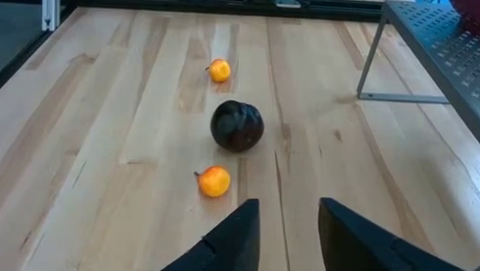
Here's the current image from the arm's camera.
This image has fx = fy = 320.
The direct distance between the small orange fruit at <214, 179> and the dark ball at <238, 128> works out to 63 millimetres.
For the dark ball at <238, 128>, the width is 56 millimetres.
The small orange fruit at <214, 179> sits 315 millimetres from the camera.
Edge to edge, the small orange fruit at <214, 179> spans 32 millimetres.
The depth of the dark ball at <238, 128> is 342 millimetres.
